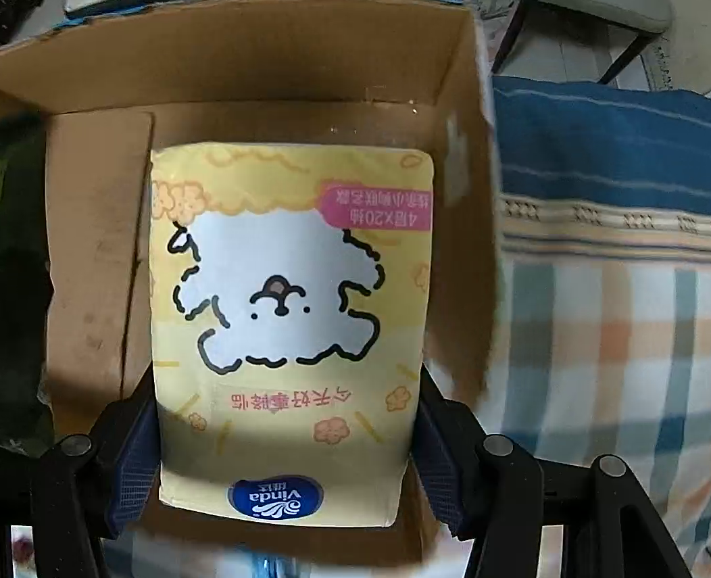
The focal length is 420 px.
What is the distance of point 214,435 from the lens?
89 mm

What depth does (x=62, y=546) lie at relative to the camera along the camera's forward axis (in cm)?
4.3

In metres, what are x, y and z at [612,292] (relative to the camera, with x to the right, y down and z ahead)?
(0.172, 0.006, 0.240)

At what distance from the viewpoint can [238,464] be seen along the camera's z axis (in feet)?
0.30

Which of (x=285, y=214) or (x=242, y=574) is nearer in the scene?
(x=285, y=214)

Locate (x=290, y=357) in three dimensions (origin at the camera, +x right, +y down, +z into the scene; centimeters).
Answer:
(-1.3, 1.5, 8.8)

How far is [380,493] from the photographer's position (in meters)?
0.10

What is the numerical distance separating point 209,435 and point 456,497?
0.185ft

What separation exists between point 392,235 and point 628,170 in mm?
251

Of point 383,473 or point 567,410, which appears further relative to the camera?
point 567,410

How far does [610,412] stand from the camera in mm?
239

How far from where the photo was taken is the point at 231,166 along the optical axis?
0.260 ft

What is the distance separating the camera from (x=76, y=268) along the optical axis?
0.22m

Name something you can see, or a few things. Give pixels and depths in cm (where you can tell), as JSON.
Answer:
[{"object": "yellow Vinda tissue pack", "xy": [288, 309], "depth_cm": 8.6}, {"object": "checked cloth", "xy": [660, 350]}, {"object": "blue striped cloth", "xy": [647, 147]}]

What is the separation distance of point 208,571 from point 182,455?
220 millimetres

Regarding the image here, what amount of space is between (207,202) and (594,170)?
10.13 inches

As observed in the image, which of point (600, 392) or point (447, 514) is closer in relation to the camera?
point (447, 514)

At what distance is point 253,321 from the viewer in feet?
0.28
